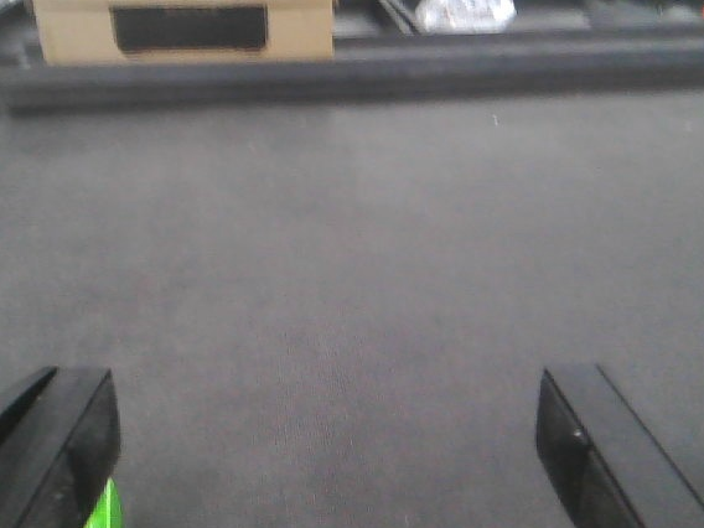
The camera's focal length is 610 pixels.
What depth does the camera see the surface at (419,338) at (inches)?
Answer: roughly 21.9 in
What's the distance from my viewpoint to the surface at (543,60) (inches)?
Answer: roughly 42.8 in
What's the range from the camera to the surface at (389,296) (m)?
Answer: roughly 0.605 m
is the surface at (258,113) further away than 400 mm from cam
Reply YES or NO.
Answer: YES
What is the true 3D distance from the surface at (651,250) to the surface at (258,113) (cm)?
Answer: roughly 60.6 cm
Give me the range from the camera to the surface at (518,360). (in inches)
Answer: roughly 21.3 in
